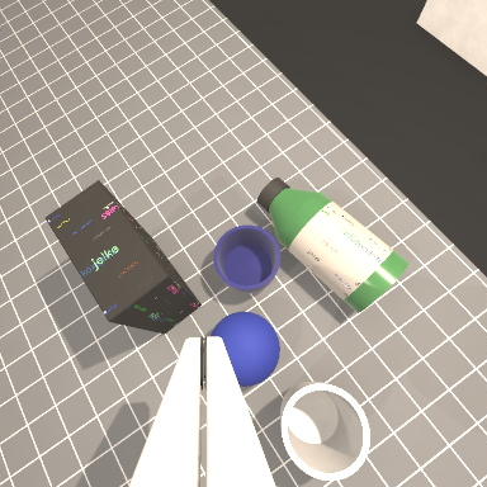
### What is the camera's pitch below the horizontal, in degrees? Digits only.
71

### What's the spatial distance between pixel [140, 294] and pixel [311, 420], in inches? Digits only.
7.0

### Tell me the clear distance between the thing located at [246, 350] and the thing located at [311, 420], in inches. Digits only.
0.7

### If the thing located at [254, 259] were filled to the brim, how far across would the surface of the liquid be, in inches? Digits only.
2.0

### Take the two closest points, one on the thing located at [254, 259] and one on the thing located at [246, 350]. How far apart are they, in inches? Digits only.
0.7

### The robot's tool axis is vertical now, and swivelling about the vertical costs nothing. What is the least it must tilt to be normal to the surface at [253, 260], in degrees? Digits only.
0

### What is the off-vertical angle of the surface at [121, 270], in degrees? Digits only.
90

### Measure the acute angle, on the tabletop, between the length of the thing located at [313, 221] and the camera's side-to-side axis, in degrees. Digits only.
46

